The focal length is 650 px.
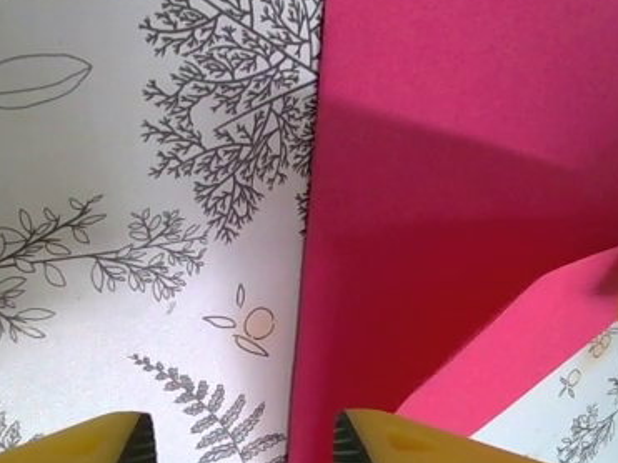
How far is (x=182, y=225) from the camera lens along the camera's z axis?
12.4 centimetres

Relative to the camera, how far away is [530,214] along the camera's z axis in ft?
0.52

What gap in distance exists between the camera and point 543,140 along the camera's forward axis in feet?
0.52

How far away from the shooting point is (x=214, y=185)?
0.412 feet

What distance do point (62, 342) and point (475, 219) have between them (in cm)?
9.4

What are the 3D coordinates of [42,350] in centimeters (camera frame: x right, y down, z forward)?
(-4.8, 2.2, 11.3)

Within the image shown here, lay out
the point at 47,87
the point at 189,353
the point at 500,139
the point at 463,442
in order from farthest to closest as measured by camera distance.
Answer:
the point at 500,139 → the point at 189,353 → the point at 47,87 → the point at 463,442

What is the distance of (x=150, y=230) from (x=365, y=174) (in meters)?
0.05

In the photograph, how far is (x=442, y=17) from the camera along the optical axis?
5.58 inches

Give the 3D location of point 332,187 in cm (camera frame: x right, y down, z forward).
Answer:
(0.5, -1.0, 14.0)

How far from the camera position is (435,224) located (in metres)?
0.15

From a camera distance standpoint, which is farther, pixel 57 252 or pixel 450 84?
pixel 450 84

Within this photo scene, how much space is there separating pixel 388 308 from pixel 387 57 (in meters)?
0.06

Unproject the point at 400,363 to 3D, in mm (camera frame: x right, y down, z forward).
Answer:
(21, 30, 154)

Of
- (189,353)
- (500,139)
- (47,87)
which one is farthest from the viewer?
(500,139)

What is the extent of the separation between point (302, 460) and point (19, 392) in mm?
68

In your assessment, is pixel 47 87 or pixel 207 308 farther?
pixel 207 308

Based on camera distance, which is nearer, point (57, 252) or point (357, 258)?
point (57, 252)

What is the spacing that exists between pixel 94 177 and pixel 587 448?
0.19m

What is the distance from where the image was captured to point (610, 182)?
166 millimetres

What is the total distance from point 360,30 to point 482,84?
3.2 centimetres

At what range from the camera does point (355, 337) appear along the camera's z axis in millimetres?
149

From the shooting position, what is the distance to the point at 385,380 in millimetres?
154
